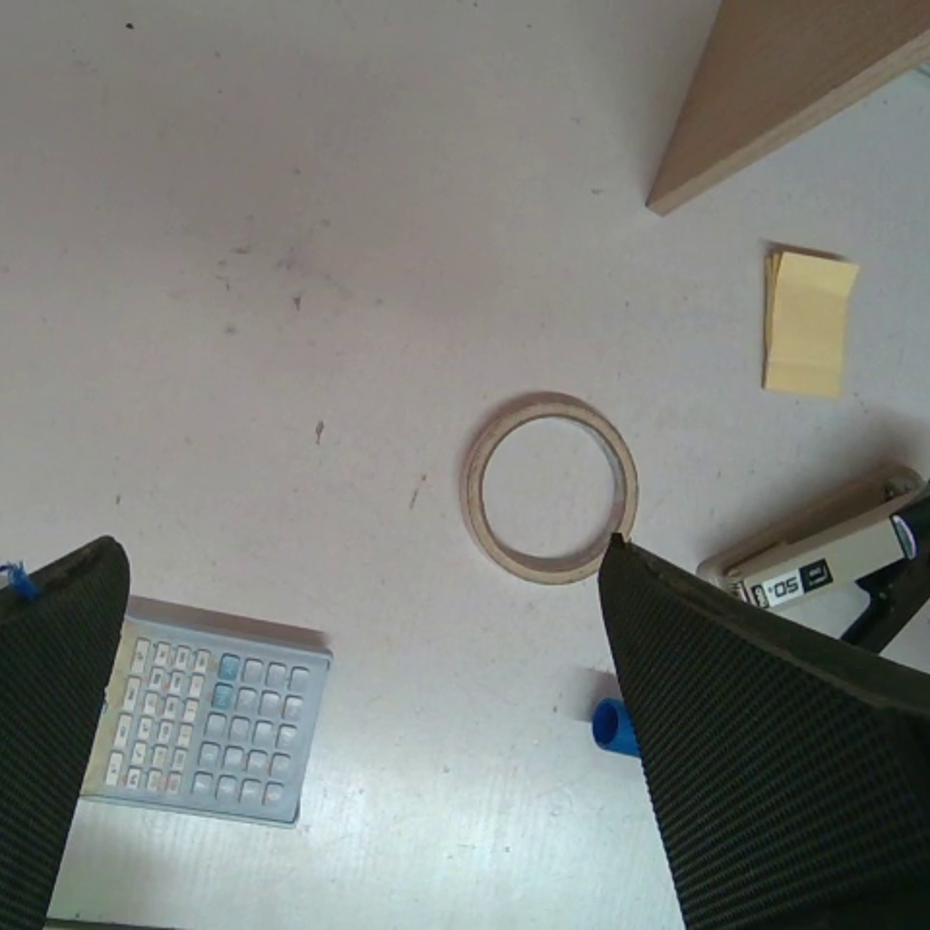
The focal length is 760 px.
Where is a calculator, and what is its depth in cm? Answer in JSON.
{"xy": [208, 708], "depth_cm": 33.7}
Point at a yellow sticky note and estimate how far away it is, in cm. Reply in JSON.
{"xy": [810, 322], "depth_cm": 42.3}
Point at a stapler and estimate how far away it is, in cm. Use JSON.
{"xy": [816, 566], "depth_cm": 37.5}
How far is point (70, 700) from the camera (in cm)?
12.1
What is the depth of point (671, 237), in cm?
41.1
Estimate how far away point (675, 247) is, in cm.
41.1
